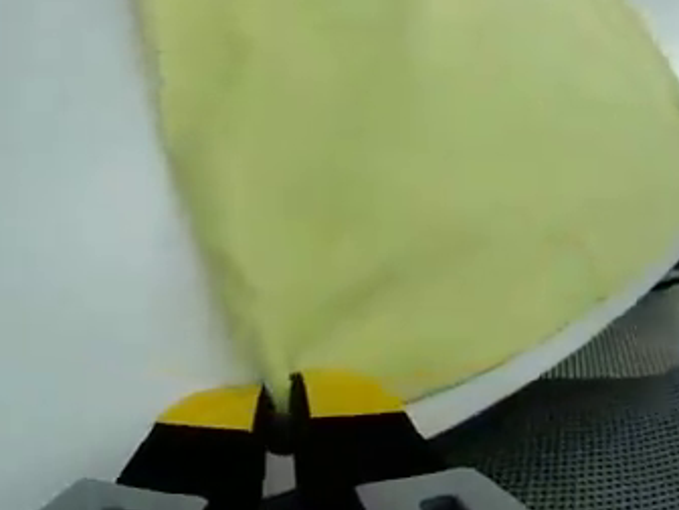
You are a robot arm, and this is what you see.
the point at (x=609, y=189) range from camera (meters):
0.188
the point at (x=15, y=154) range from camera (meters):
0.114
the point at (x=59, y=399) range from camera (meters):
0.107
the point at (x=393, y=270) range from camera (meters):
0.135
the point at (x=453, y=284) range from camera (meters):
0.141
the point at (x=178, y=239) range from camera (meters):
0.127
